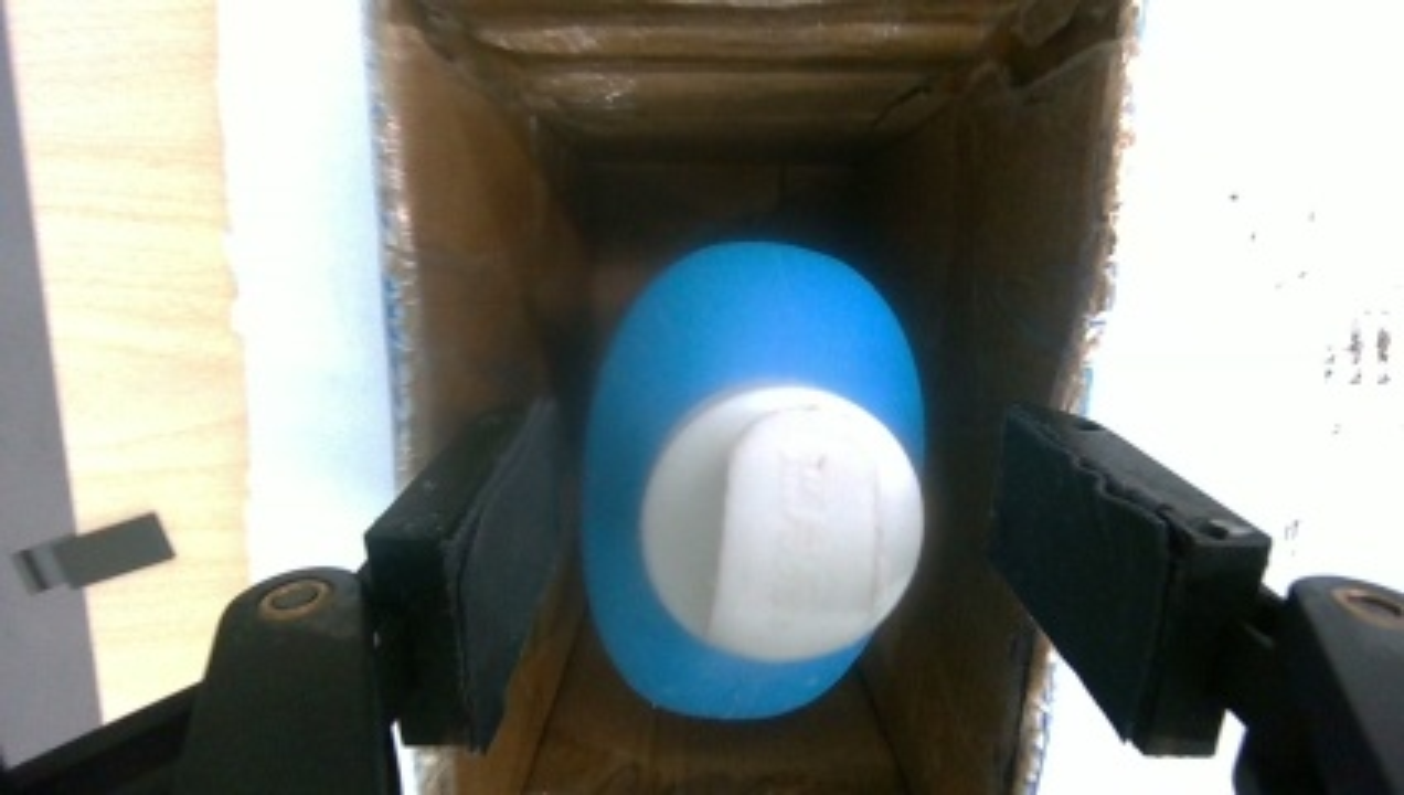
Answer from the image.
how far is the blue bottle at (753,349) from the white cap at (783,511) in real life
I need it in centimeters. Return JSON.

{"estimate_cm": 3.1}

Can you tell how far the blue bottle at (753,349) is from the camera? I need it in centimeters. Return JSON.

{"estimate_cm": 9.9}

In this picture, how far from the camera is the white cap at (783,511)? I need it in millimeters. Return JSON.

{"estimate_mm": 74}

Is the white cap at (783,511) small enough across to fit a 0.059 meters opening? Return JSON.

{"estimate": true}

